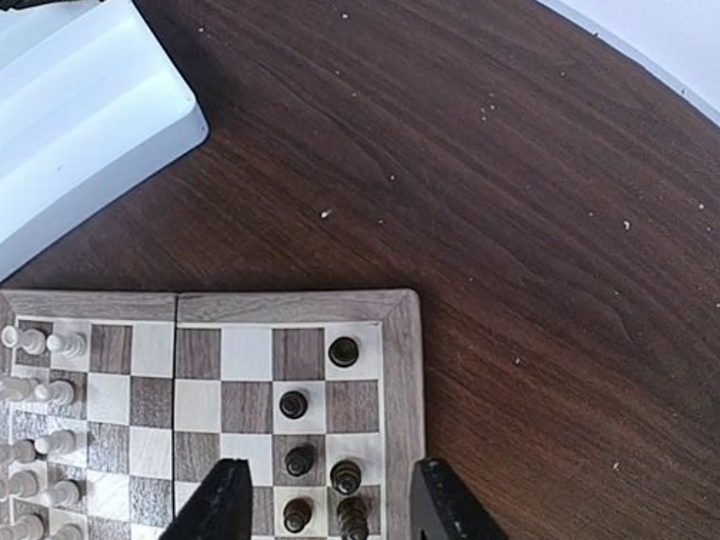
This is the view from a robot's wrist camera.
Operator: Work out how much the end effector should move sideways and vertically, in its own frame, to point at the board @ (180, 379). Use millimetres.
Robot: The sideways and vertical offset from the gripper's axis to the board @ (180, 379) is 85 mm left and 101 mm down.
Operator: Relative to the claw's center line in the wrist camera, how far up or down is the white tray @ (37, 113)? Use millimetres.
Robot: Should be 31 mm up.
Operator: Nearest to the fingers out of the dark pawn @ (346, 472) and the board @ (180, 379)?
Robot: I'd say the dark pawn.
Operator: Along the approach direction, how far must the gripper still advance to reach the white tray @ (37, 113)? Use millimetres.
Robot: 305 mm in the pointing direction.
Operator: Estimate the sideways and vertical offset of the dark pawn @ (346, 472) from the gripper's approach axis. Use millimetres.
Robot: Move the gripper 11 mm right and 131 mm down.
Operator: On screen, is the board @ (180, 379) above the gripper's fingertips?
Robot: Yes.
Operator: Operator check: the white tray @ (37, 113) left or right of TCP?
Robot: Left, no doubt.
